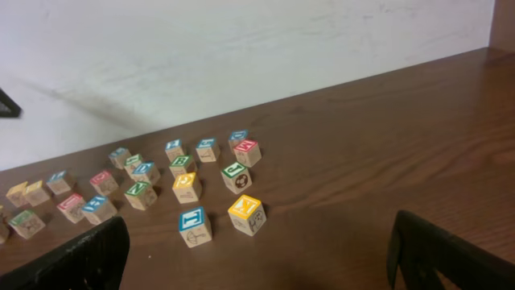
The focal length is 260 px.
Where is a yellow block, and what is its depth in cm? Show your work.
Location: (244, 208)
Edge pixels: (236, 215), (253, 198)
Apparent span = √((253 − 236)² + (215 − 198)²) = 24 px
True span ≈ 2.8 cm
Depth = focal length × true span ÷ apparent span = 260 × 2.8 ÷ 24 = 30.3 cm
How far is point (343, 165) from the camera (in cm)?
36.8
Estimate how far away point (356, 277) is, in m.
0.23
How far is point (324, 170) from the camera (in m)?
0.37
